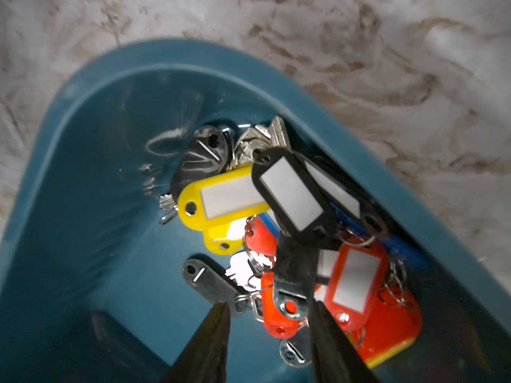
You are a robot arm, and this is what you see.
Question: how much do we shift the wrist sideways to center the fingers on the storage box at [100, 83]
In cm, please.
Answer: left: 3.9

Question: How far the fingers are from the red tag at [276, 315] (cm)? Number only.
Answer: 3.7

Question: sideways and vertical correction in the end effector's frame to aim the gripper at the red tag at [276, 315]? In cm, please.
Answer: right: 0.3 and down: 3.1

